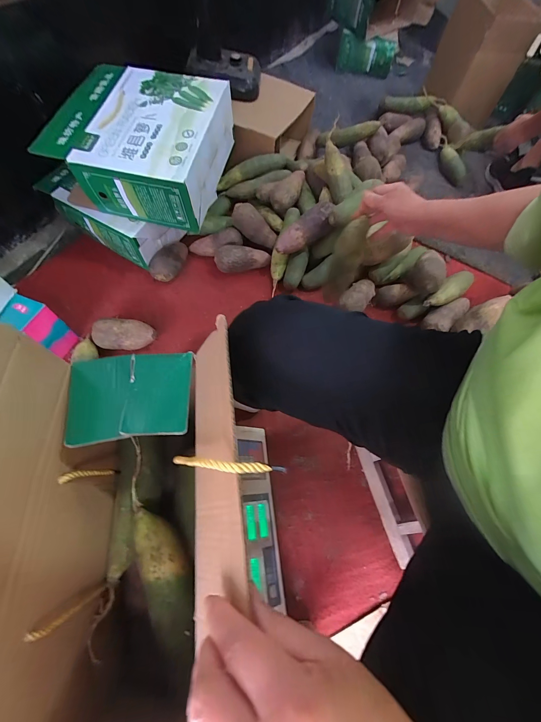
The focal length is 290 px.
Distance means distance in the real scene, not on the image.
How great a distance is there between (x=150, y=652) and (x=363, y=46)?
90.90 inches

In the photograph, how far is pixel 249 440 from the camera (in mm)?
602

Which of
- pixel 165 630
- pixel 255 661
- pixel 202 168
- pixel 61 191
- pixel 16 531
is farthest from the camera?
pixel 61 191

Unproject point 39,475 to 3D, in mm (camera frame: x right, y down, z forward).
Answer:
(-225, 111, 279)

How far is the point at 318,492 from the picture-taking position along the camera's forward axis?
23.84 inches

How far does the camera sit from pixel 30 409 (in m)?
0.285

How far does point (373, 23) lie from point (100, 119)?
1493mm

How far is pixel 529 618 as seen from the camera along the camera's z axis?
0.344 metres

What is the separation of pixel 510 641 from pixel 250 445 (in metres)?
0.444

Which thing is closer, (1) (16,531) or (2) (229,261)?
(1) (16,531)

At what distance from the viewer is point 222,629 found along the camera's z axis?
0.505 feet

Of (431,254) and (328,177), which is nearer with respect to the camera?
(431,254)

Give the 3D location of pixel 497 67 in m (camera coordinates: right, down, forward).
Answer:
(0.841, -1.085, 1.058)

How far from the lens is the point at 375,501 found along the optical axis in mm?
599

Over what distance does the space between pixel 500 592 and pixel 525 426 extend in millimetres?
332

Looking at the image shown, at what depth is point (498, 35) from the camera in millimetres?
993

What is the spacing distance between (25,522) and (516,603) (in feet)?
1.837

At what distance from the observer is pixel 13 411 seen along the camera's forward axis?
27.4cm

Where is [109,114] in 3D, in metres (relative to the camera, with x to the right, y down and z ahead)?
(-0.378, -0.577, 0.671)

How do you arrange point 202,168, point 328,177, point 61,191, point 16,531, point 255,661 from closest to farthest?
1. point 255,661
2. point 16,531
3. point 202,168
4. point 61,191
5. point 328,177

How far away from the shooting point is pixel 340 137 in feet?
3.403

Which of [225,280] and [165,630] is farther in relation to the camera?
[225,280]

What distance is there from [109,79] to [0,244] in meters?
0.514
